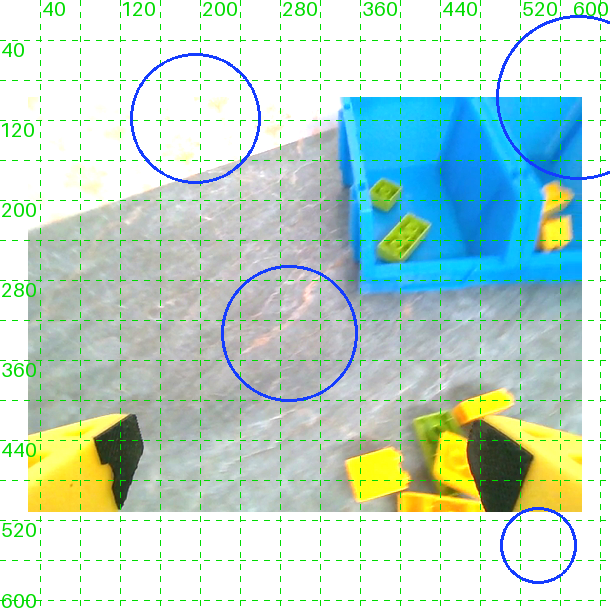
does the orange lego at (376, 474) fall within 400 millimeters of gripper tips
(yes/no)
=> yes
